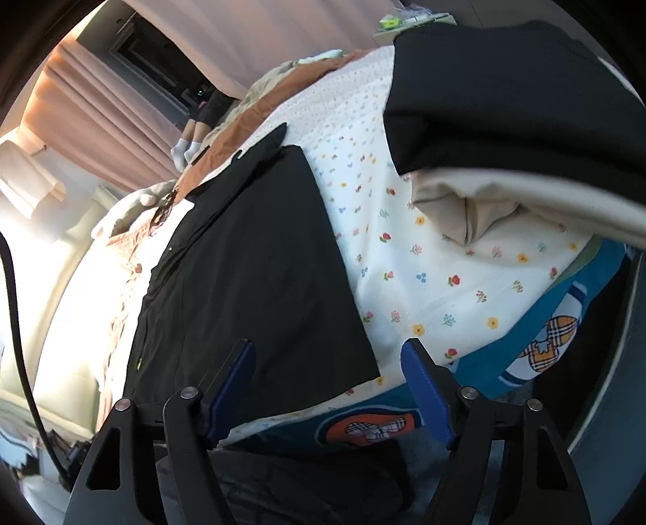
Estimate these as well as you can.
From this vantage point, how far off is point 269,263, in centimetres?
21 centimetres
camera to point 222,410 distance pls
Use centimetres.
7 centimetres
So how far is point 279,393 from point 269,263, in centimetres?
11 centimetres
